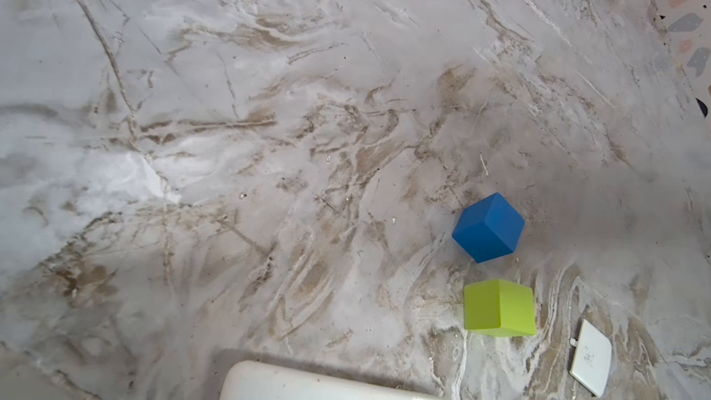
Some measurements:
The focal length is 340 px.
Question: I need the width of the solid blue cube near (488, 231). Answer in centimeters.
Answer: 4.3cm or so.

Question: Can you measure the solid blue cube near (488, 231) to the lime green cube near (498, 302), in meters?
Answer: About 0.045m.

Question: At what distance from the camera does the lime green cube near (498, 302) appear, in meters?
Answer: I'd estimate 0.213m.

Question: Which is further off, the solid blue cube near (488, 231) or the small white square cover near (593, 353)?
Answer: The small white square cover is further.

